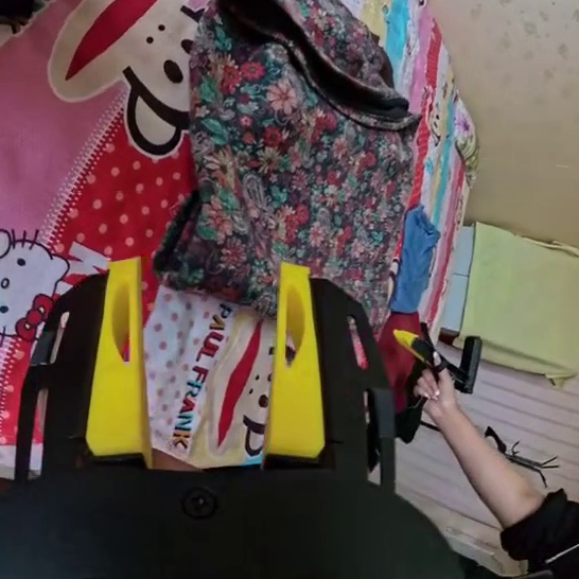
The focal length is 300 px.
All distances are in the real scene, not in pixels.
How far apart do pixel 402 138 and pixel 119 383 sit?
56.5 cm

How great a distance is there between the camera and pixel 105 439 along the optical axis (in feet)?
0.183

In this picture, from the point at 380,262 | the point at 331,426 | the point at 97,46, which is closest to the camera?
the point at 331,426

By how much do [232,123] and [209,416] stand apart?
29.1 centimetres

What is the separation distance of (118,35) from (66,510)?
27.2cm

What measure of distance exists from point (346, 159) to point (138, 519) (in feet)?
1.352

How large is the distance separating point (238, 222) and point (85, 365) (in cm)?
18.7

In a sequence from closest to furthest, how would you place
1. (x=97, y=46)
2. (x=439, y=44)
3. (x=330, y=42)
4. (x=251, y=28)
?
(x=97, y=46), (x=251, y=28), (x=330, y=42), (x=439, y=44)

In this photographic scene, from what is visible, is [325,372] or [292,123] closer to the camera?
[325,372]

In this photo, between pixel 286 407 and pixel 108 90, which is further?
pixel 108 90

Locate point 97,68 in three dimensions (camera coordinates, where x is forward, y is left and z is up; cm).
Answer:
(14.6, 12.7, 16.0)

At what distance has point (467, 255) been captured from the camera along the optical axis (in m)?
1.837

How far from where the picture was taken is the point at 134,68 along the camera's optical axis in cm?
16.8

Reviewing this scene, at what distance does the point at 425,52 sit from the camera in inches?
28.24

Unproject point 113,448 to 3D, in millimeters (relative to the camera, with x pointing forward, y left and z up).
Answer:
(55, 38, -38)

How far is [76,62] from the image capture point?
0.437 ft

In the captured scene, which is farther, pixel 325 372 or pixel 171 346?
pixel 171 346

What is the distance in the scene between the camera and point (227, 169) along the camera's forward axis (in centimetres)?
23.5

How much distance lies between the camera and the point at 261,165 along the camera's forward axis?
0.901 ft

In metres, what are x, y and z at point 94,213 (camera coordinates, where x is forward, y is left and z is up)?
(0.177, 0.135, 0.054)

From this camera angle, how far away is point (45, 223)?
0.150 meters

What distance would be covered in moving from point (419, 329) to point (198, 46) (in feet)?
2.694

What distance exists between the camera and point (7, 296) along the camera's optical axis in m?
0.138
